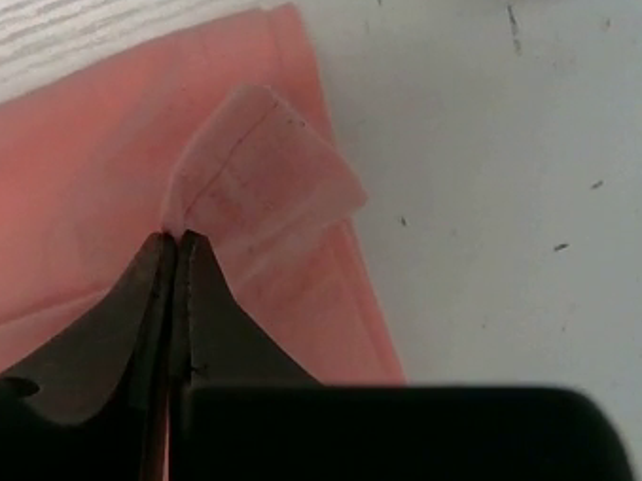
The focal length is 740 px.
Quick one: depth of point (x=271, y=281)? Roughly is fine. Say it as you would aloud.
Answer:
twenty-two centimetres
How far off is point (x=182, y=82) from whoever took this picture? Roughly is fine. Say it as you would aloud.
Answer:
twenty centimetres
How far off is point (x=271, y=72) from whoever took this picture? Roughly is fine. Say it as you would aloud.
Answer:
twenty-one centimetres
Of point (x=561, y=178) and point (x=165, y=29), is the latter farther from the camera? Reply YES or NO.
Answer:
NO
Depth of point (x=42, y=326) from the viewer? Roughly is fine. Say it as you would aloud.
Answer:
twenty-one centimetres
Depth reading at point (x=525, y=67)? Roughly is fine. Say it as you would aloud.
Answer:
twenty-three centimetres
